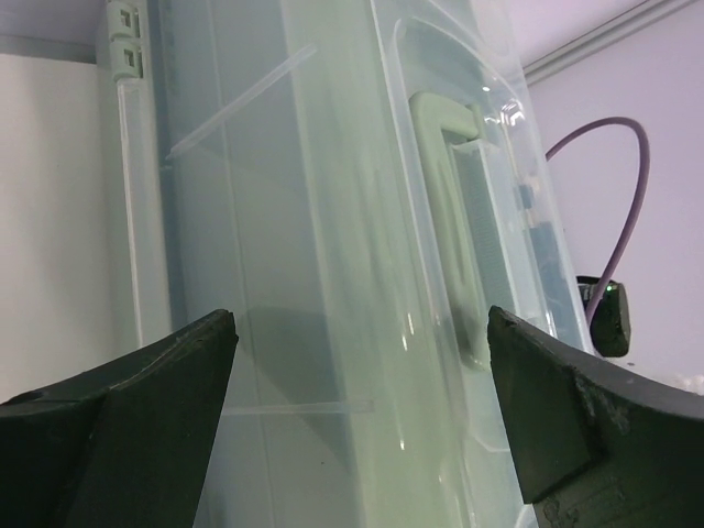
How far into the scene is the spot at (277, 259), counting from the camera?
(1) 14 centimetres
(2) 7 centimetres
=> 1
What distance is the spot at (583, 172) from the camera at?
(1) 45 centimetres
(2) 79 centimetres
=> 2
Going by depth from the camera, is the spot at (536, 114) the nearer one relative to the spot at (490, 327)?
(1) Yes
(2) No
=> 2
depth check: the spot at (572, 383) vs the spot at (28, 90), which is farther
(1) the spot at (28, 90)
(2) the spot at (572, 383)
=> 1
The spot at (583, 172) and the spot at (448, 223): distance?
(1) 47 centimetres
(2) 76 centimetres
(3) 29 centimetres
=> 2
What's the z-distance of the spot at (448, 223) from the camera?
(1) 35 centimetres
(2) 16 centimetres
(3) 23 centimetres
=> 2
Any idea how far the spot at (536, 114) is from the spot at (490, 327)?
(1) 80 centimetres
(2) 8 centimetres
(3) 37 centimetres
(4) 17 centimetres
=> 1
